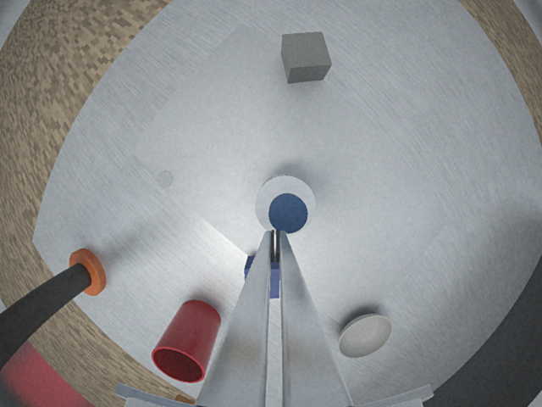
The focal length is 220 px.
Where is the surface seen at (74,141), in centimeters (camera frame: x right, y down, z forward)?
(-34.1, -10.8, 26.5)

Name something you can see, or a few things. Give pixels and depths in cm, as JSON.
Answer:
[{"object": "coin", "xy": [164, 178], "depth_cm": 27.3}, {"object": "bottle", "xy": [285, 205], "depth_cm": 16.4}, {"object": "mug", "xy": [190, 340], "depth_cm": 21.9}, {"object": "bowl", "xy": [364, 336], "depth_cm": 31.1}, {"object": "cube", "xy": [305, 57], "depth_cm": 20.7}]

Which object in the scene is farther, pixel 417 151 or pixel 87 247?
pixel 87 247

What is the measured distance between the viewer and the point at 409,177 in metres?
0.27

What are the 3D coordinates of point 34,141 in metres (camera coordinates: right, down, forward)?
(-2.003, -0.527, 1.027)

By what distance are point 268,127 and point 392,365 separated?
0.52 m

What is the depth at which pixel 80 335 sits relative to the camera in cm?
130.4

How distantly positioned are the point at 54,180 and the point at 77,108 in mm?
1327

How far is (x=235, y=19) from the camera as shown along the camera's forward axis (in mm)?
240

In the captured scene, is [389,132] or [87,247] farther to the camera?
[87,247]

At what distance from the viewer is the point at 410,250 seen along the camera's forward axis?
291 mm

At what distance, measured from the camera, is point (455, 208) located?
0.28 metres

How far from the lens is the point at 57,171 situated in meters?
0.27

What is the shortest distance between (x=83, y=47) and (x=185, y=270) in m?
1.92

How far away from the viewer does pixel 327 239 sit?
28.8cm

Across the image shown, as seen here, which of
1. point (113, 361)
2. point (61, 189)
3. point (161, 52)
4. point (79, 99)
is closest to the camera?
point (161, 52)

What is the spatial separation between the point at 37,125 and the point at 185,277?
2.10m

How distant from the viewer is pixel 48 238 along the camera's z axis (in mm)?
293
